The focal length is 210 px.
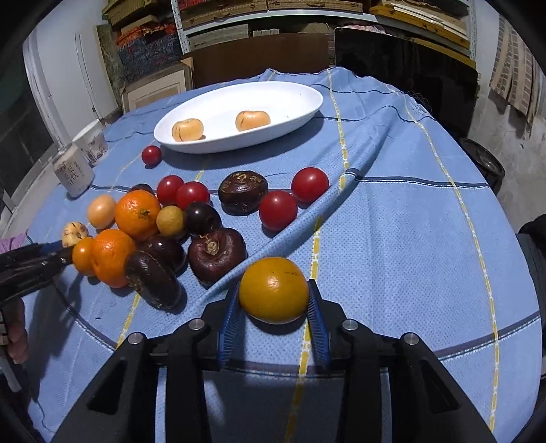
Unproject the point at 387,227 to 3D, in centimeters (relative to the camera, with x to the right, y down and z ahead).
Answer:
(9.0, -0.4, 15.2)

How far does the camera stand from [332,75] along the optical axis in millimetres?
391

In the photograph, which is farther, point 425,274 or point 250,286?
point 425,274

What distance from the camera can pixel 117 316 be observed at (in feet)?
0.42

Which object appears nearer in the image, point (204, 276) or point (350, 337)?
point (350, 337)

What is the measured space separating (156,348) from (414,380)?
3.62 inches

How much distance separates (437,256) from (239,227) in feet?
0.54

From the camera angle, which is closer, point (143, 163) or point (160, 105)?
point (143, 163)

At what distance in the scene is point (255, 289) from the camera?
0.10m

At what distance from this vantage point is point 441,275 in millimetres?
120

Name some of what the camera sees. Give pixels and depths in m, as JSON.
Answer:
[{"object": "yellow-orange fruit", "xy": [274, 290], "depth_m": 0.098}]

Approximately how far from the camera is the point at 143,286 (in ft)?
0.36

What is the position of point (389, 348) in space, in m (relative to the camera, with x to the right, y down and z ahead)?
(0.044, 0.045, 0.063)

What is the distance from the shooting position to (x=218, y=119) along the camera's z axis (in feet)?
0.98

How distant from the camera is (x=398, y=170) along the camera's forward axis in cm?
18.8

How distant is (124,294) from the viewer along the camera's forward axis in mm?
140

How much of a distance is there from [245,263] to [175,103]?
561 mm

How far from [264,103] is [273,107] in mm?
29
